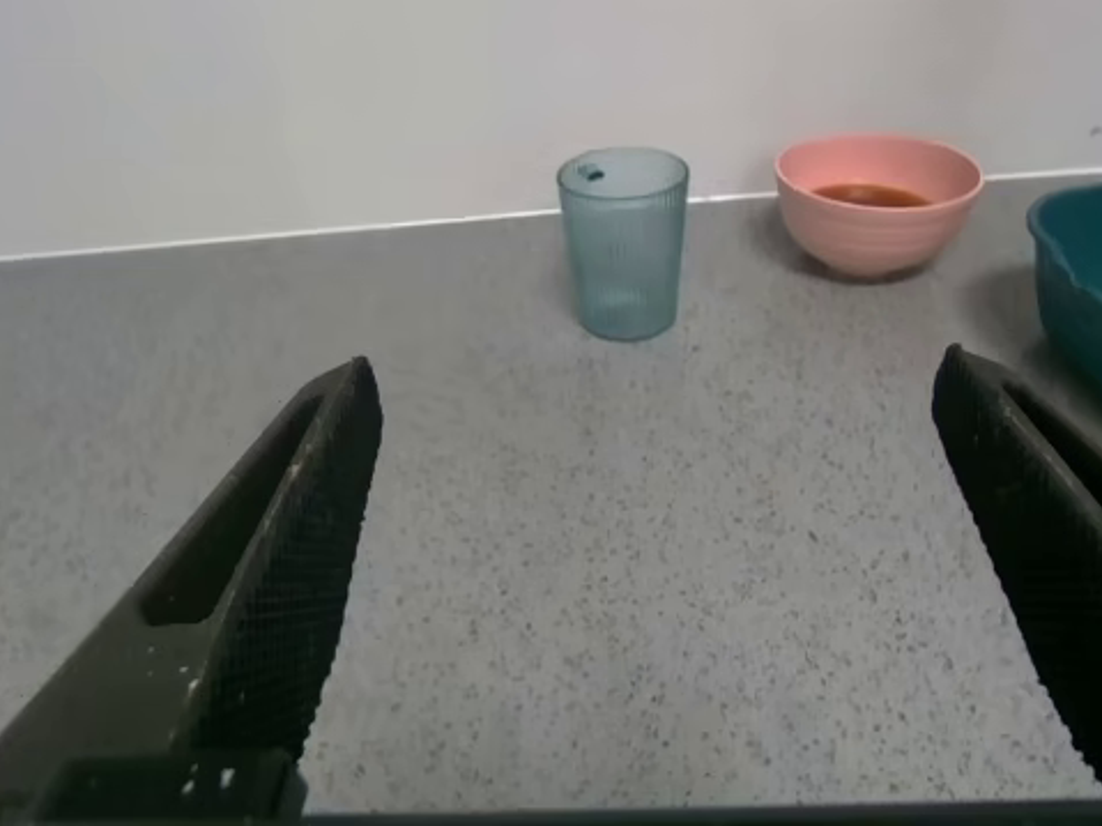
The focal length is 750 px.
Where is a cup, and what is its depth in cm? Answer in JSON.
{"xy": [624, 242], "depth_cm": 46.1}
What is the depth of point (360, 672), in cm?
32.8
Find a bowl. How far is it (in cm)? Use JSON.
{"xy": [879, 222], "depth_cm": 49.7}
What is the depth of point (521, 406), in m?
0.470
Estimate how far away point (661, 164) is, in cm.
50.1
